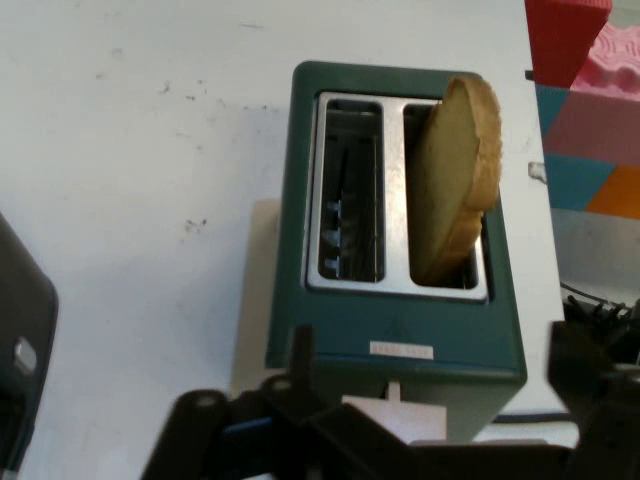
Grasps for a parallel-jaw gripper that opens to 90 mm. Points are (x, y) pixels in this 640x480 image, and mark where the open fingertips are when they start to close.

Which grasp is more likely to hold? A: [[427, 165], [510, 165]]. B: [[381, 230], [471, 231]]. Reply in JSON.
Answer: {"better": "A", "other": "finger_hits_object"}

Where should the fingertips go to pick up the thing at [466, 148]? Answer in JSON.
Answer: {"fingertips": [[431, 149], [505, 154]]}

